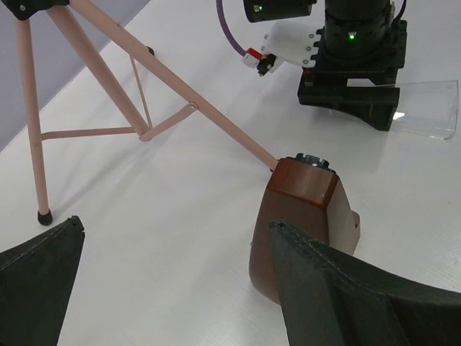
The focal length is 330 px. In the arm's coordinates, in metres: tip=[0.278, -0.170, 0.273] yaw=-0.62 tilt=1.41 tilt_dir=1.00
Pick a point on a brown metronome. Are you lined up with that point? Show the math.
Brown metronome: at (304, 195)
Spot straight below the gripper: (253, 316)
Error right in the picture ≈ 0.061 m
Error up in the picture ≈ 0.037 m
Picture right, in the arm's axes = (cos(yaw), sin(yaw)) = (cos(-0.62), sin(-0.62)) = (0.814, -0.581)
Picture up, in the arm's axes = (-sin(yaw), cos(yaw)) = (0.581, 0.814)
Move = error right × picture right + error up × picture up = 0.061 × (0.814, -0.581) + 0.037 × (0.581, 0.814) = (0.071, -0.005) m
New position = tip + move = (0.278, -0.170) + (0.071, -0.005) = (0.349, -0.175) m
Length of the move = √(0.071² + (-0.005)²) = 0.071 m
Lined up (within 0.02 m)? 0.071 ≥ 0.02, so no
